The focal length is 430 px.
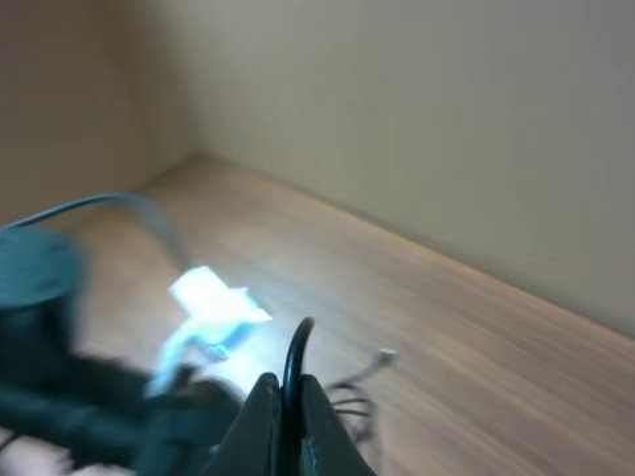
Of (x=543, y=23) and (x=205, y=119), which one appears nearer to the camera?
(x=543, y=23)

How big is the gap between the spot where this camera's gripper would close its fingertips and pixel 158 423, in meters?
0.17

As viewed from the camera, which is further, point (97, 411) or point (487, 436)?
point (487, 436)

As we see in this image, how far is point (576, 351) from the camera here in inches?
23.27

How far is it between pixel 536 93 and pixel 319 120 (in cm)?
35.8

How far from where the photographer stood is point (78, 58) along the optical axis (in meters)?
0.80

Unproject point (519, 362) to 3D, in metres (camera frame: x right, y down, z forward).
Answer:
(0.268, 0.167, 0.588)

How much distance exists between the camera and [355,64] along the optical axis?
0.63 meters

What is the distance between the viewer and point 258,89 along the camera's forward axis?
809 mm

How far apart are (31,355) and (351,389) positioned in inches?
17.59

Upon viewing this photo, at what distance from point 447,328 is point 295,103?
0.46m

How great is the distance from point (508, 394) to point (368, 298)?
23.4cm

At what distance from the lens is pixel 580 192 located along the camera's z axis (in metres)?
0.54

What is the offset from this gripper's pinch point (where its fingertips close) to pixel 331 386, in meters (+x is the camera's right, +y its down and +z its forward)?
(0.025, 0.169, 0.494)

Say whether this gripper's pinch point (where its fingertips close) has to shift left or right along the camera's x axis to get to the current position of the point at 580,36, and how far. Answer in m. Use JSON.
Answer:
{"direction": "right", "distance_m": 0.266}

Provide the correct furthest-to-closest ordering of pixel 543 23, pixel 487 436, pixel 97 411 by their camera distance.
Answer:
pixel 487 436, pixel 543 23, pixel 97 411

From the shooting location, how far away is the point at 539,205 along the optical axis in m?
0.58

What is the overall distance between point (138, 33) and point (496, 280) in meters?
0.83

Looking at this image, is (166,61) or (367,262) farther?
(166,61)

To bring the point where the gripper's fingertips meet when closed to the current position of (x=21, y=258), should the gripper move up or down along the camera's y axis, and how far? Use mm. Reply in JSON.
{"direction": "up", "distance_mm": 24}

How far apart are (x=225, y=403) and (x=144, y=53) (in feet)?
2.85

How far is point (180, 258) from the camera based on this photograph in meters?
0.81

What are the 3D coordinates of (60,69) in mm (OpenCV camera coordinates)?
(-491, -323, 782)

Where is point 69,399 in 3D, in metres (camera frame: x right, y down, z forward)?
(-0.139, 0.091, 0.231)

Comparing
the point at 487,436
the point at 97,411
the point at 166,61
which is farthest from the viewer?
the point at 166,61

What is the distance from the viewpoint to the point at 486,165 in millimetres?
597

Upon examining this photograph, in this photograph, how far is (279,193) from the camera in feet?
3.03
